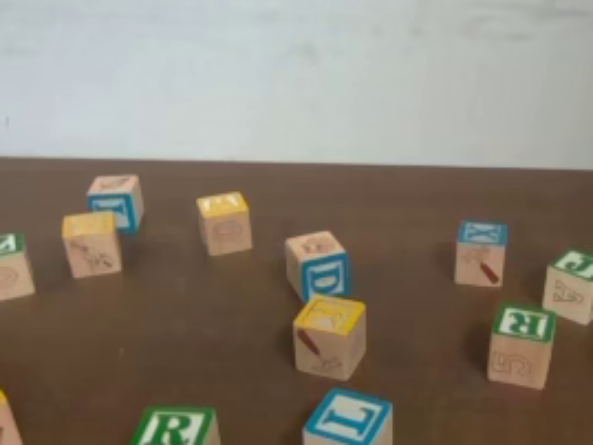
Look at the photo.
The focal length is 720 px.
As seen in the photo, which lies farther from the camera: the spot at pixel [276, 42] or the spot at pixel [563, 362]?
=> The spot at pixel [276, 42].
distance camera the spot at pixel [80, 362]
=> 41.8 cm.
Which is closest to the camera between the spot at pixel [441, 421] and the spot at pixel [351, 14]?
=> The spot at pixel [441, 421].
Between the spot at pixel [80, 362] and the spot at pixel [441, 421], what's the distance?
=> 20.4 cm.
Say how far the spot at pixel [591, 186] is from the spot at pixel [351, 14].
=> 24.9 cm.
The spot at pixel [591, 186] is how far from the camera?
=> 58.7 cm.
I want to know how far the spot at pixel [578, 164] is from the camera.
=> 61.5 cm.
